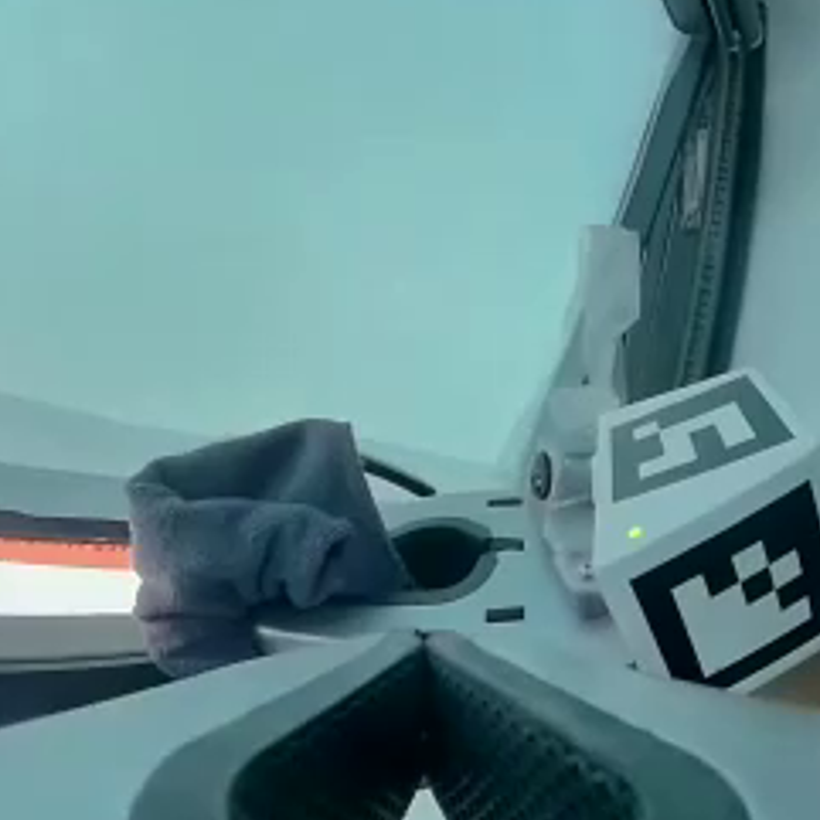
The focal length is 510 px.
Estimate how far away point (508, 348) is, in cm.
57.0
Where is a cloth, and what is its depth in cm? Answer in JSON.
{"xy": [253, 529], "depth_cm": 16.0}
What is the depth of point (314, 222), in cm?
35.7
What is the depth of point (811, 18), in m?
0.564
